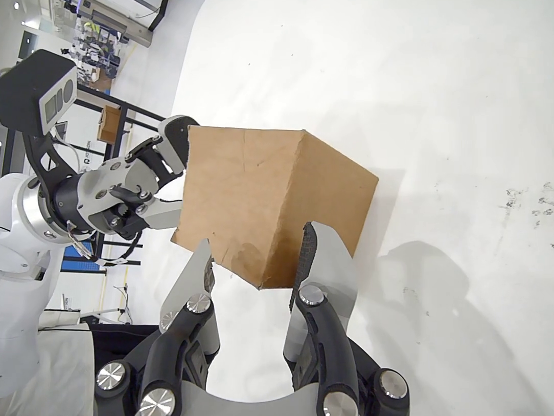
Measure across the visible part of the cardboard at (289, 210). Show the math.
Actual size ≈ 12.4 cm
Endpoints: (183, 194), (364, 222)
Size in the image = √((364 - 183)² + (222 - 194)²) = 183 px
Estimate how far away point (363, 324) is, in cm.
16.2
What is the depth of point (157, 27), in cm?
332.5
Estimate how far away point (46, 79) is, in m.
0.160
